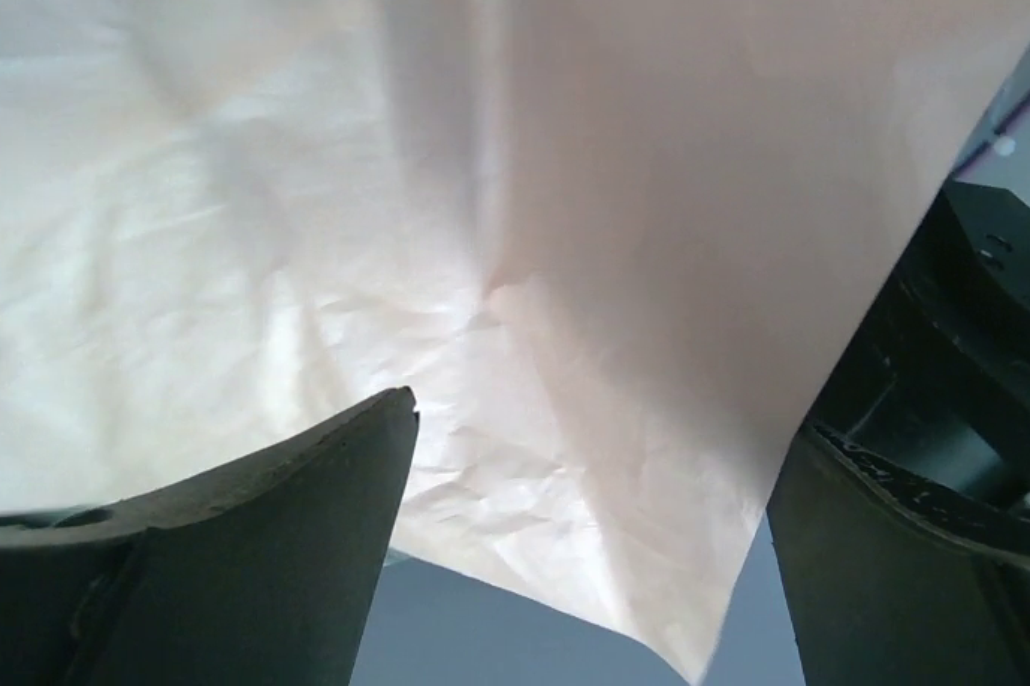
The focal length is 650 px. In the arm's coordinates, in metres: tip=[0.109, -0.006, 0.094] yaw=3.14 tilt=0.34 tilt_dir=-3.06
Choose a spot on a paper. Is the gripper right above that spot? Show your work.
Paper: at (538, 193)
Spot straight below the gripper: (496, 178)
Error right in the image ≈ 0.012 m
Error up in the image ≈ -0.004 m
Image right, in the arm's axes = (cos(yaw), sin(yaw)) = (cos(3.14), sin(3.14)) = (-1.000, 0.002)
Image up, in the arm's axes = (-sin(yaw), cos(yaw)) = (-0.002, -1.000)
Move = error right × image right + error up × image up = 0.012 × (-1.000, 0.002) + (-0.004) × (-0.002, -1.000) = (-0.012, 0.004) m
Goal = tip + move = (0.109, -0.006) + (-0.012, 0.004) = (0.097, -0.002) m
Distance to move = √((-0.012)² + 0.004²) = 0.013 m
Lined up (within 0.02 m)? 0.013 < 0.02, so yes
